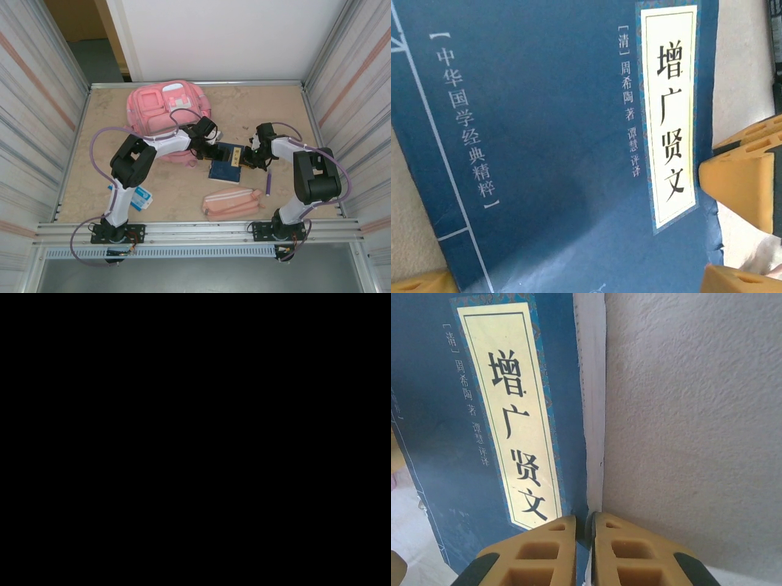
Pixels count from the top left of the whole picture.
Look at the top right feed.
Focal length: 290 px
Q1. Operator question: how far should I jog the arm left/right and up/down to center on the dark strip at (779, 51)? A rough figure will do.
A1. Right 13 cm, then up 6 cm.

Q2. how far in front of the tool tip is the dark strip at (779, 51), along the approach
A rough figure will do.
A2. 13 cm.

